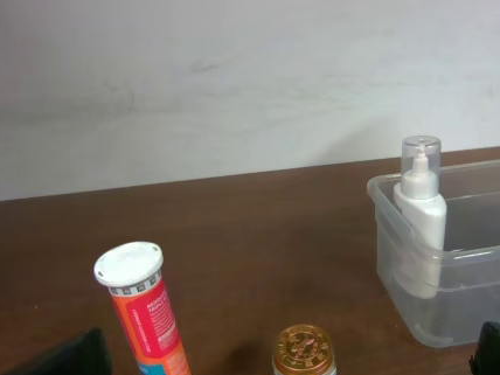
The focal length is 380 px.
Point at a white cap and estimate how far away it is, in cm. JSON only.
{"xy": [129, 263], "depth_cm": 19.7}
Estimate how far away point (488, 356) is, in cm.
8.9
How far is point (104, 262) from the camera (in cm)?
19.8
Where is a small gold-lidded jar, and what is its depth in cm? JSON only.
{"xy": [303, 346], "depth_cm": 24.7}
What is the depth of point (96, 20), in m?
0.499
